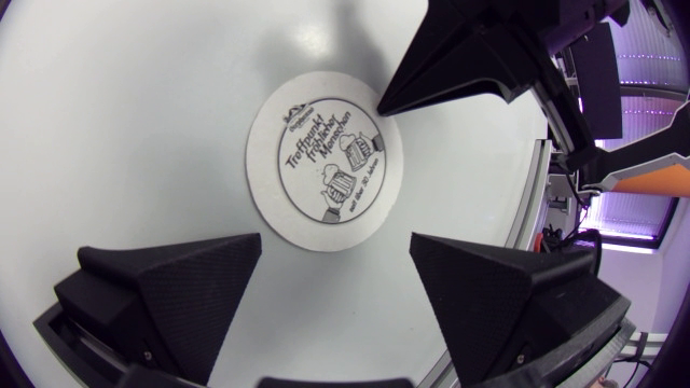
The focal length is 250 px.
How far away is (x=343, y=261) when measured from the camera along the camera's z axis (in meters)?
0.141

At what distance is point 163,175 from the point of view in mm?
91

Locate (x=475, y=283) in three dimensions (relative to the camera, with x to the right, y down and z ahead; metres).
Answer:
(0.046, 0.035, 0.063)

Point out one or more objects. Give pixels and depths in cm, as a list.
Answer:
- coaster (322, 160): 13.2 cm

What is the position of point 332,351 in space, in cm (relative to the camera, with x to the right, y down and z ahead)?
(-0.1, 12.5, 14.1)

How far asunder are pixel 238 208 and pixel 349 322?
10.9 centimetres

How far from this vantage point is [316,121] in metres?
0.130

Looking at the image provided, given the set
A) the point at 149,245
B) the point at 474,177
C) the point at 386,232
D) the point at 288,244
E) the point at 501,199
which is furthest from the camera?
the point at 501,199

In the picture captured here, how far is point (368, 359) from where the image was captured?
0.159 metres

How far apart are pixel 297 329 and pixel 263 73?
0.146 metres

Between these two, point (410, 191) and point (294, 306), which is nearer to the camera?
point (294, 306)

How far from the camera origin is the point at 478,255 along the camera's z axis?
0.209 feet

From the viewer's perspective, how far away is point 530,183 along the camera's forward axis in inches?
12.67

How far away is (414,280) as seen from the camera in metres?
0.177

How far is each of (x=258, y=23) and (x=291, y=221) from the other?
0.356 feet

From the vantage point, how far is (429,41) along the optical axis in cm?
10.2

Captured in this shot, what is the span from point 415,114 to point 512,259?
135 mm

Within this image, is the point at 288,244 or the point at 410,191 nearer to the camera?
the point at 288,244
